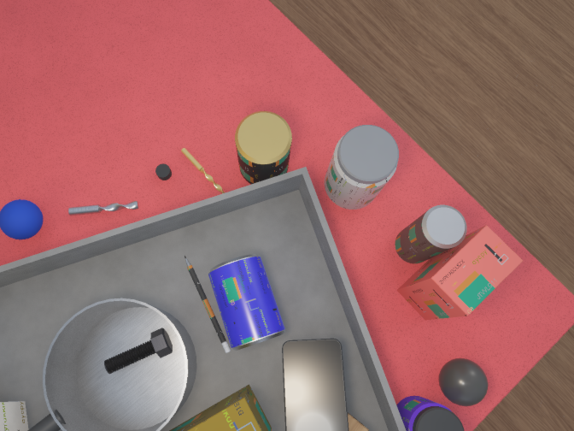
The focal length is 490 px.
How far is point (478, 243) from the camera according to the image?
0.565 meters

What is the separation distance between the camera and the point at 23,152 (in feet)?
2.373

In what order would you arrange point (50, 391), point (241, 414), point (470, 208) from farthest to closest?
point (470, 208)
point (50, 391)
point (241, 414)

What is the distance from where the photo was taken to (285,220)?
71.2 centimetres

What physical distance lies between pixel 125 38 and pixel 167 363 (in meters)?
0.511

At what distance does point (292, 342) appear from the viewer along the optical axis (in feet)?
2.060

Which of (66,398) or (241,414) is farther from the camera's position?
(66,398)

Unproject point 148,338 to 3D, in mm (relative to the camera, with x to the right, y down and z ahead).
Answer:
(-190, 168, 660)

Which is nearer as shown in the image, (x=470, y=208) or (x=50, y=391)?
(x=50, y=391)

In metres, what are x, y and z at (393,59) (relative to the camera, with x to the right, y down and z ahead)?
(0.360, -0.529, 1.674)

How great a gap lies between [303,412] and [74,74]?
0.606m

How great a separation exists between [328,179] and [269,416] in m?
0.329

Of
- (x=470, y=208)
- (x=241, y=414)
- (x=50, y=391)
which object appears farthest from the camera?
(x=470, y=208)

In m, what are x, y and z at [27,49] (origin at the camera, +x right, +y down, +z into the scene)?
(-0.417, -0.267, 0.765)

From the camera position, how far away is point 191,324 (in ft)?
2.202

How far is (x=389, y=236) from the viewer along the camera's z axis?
2.349ft

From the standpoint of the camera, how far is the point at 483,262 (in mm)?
560

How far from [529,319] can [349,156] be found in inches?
13.84

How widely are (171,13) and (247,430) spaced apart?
25.22 inches

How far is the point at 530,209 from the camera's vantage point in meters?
1.565

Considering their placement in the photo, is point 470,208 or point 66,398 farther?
point 470,208

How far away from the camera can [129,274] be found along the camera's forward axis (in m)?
0.684
